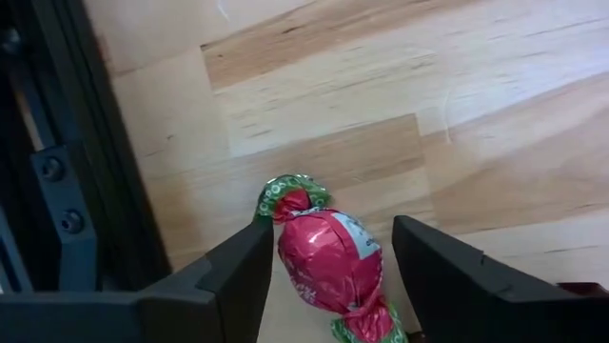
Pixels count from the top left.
depth to the black frame rail near (57,191)	11 cm
point (508,58) depth estimate	9 cm
closest between point (148,304) and point (22,127)	Point (148,304)
d(point (22,127), the black frame rail near (57,191))	4 cm
point (249,220) observed depth	12 cm
